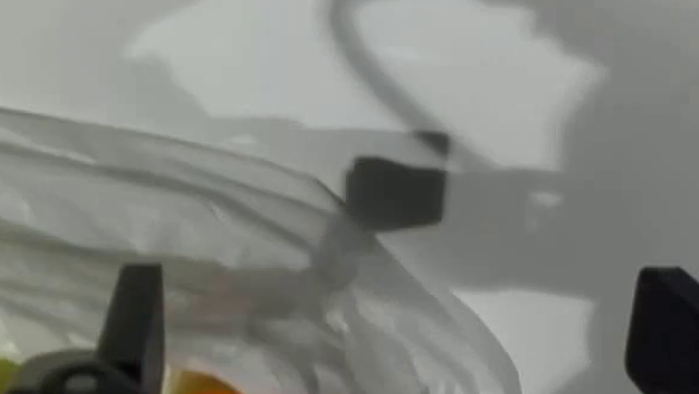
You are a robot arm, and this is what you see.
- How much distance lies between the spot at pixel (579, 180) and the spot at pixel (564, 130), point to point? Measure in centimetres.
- 1.7 centimetres
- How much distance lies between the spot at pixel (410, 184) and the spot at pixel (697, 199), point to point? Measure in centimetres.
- 8.5 centimetres
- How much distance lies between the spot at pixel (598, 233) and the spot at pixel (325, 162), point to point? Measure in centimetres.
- 8.7 centimetres
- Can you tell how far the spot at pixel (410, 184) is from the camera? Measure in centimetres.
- 27.8 centimetres
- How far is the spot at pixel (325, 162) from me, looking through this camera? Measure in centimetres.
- 27.5 centimetres
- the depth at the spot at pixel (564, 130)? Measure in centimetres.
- 27.1 centimetres
